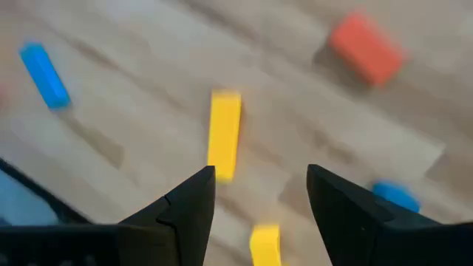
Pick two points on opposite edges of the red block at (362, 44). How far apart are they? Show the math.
Real size: about 6.3 cm
Edges: (340, 23), (393, 74)
Apparent size = sqrt((393 - 340)^2 + (74 - 23)^2) = 74 px
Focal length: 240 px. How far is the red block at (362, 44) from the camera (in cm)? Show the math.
Distance = focal length * real size / apparent size = 240 * 6.3 / 74 = 20.4 cm
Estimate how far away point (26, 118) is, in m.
0.345
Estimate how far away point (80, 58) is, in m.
0.300
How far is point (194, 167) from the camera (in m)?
0.287
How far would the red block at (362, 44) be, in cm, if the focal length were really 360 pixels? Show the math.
Distance = focal length * real size / apparent size = 360 * 6.3 / 74 = 30.6 cm
